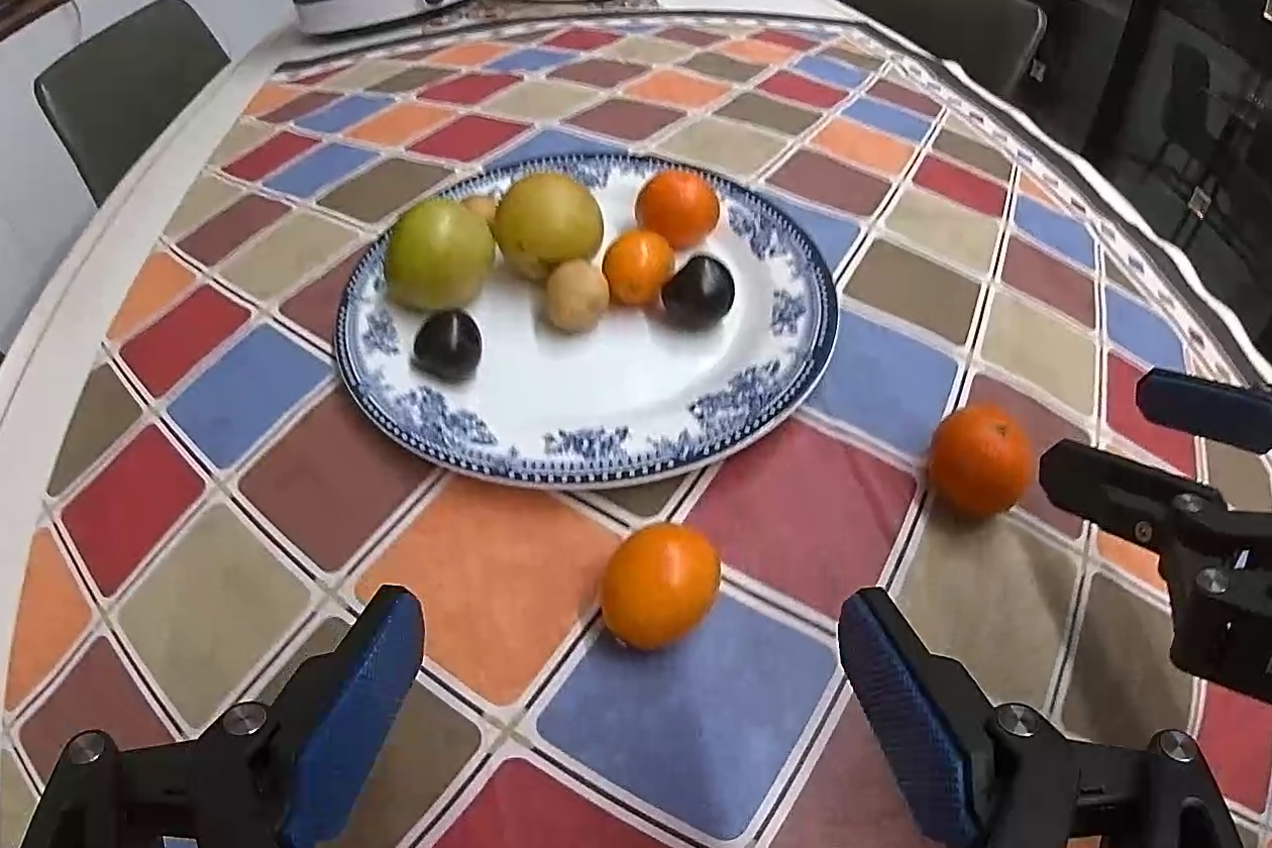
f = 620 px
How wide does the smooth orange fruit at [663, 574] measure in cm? My estimate is 3.0 centimetres.
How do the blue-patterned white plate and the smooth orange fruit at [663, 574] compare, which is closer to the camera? The smooth orange fruit.
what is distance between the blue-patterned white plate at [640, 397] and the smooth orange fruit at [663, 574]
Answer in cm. Estimated: 8.7 centimetres.
